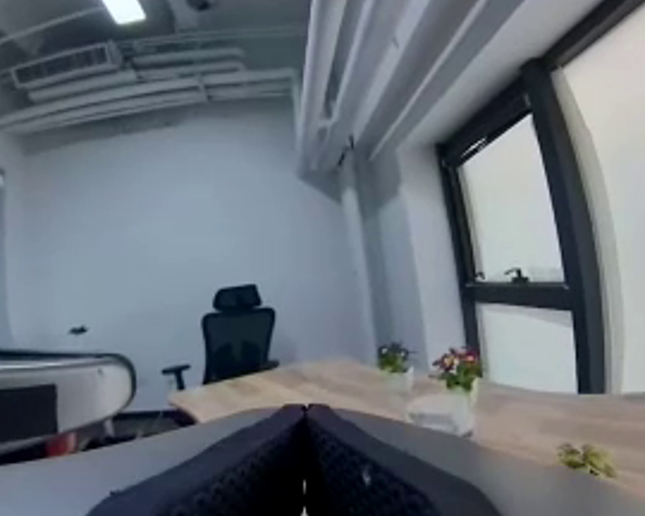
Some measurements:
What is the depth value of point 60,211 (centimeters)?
around 283.8 centimeters
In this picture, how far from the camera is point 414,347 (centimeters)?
around 226.5 centimeters
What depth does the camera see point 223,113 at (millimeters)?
around 3100 millimeters
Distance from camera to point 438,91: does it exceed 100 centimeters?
yes
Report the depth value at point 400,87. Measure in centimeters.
around 177.0 centimeters
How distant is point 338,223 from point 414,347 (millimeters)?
around 1328 millimeters
